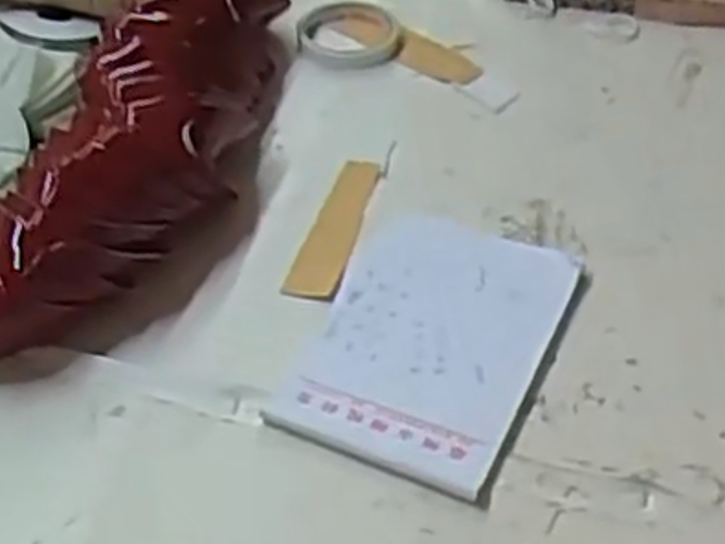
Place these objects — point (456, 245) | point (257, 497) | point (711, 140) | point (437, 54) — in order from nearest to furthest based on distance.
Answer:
point (257, 497) < point (456, 245) < point (711, 140) < point (437, 54)

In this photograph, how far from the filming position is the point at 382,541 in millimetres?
681

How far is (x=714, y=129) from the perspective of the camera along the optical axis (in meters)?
0.989

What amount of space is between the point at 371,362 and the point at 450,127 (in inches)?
11.15

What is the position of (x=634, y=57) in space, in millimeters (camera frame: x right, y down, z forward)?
(248, -195, 1061)

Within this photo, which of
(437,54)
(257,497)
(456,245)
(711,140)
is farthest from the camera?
(437,54)

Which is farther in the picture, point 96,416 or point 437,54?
point 437,54

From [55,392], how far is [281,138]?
29.8 cm

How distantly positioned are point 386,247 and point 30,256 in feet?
0.837

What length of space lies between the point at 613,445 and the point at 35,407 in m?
0.363

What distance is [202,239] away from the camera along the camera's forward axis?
0.841m

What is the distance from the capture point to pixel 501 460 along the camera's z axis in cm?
71.8

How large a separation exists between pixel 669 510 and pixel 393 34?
21.93 inches

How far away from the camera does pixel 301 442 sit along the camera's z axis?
73.2 centimetres

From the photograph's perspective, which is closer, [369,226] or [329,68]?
[369,226]

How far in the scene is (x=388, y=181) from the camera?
36.68 inches

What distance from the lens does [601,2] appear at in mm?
1110

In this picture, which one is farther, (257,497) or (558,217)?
(558,217)

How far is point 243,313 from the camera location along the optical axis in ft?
2.692

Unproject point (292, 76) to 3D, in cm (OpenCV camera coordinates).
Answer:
(-6.3, -17.6, 105.7)

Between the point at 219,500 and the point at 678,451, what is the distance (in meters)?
0.282

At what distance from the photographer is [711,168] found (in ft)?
3.079

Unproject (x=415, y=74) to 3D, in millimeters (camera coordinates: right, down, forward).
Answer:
(48, -178, 1053)
